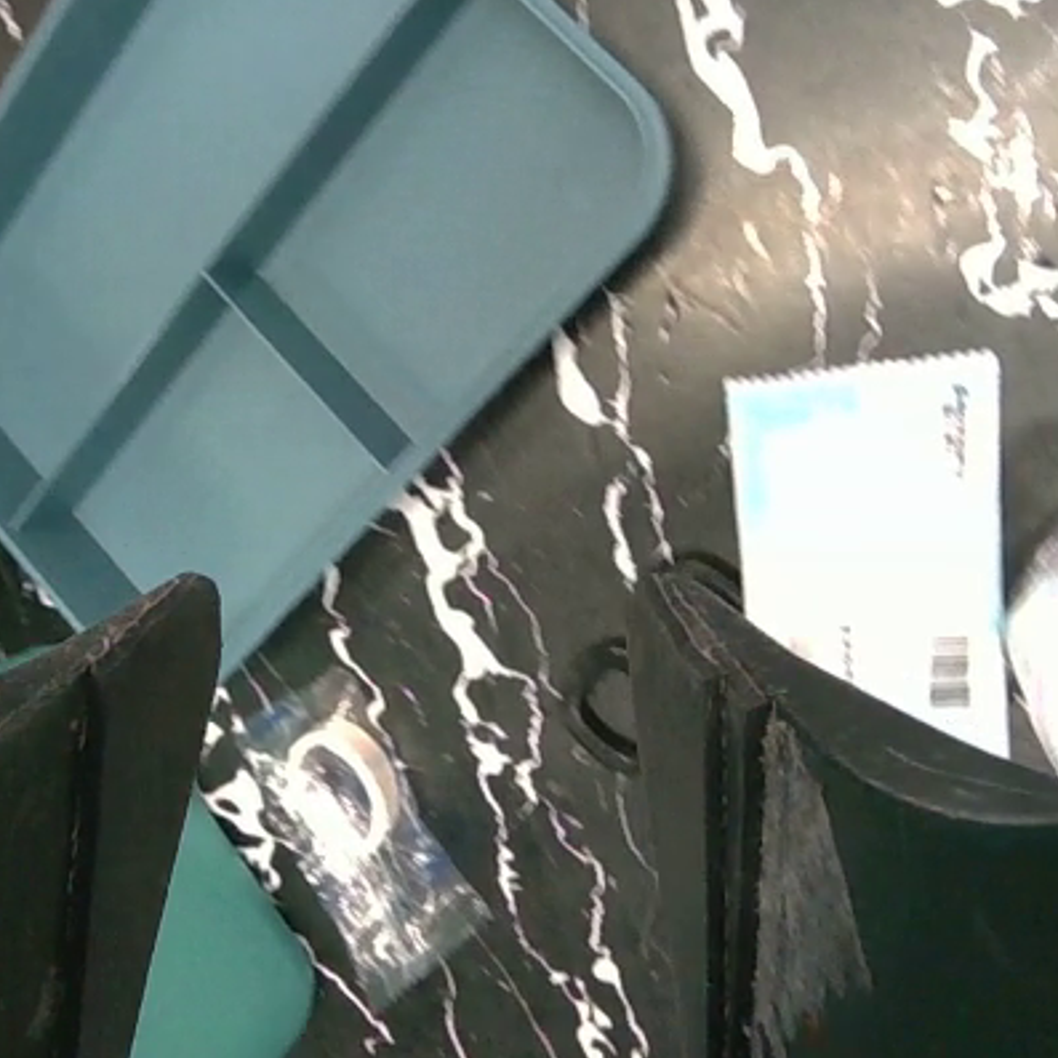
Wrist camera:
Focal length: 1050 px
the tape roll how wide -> 2.9 centimetres
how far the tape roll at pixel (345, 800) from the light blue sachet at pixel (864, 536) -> 16.1 centimetres
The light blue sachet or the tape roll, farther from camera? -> The tape roll
